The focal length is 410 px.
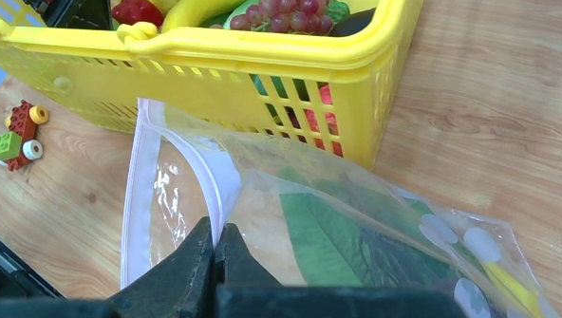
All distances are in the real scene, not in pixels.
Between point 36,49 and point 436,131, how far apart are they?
0.371 meters

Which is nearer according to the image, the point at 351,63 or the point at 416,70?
the point at 351,63

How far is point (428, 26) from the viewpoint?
48.9 cm

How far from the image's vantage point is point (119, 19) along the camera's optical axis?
506 millimetres

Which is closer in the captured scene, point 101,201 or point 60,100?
point 60,100

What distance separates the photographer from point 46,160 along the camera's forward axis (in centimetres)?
55.5

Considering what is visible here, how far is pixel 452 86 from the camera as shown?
1.464ft

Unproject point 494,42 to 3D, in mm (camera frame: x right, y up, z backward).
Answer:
(221, 121, -458)

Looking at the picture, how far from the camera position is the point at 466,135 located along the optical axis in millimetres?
419

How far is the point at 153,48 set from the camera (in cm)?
24.0

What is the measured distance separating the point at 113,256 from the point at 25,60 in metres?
0.236

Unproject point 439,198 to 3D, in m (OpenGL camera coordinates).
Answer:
(0.146, -0.038, -0.397)

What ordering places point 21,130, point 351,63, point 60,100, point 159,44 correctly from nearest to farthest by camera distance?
1. point 351,63
2. point 159,44
3. point 60,100
4. point 21,130

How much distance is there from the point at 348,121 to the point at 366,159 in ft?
0.260

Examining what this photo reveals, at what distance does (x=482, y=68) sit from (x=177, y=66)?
0.330 m

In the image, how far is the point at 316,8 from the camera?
15.89 inches

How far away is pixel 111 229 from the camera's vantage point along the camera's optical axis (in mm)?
473

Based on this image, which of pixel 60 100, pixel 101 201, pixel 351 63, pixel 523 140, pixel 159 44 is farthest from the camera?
pixel 101 201

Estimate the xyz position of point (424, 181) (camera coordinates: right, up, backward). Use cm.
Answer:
(13.7, -2.3, -40.8)

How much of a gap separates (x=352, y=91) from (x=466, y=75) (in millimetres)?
259

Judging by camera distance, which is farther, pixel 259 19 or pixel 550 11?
pixel 550 11

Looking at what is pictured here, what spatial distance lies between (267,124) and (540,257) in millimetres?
250

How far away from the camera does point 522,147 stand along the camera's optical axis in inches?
15.76
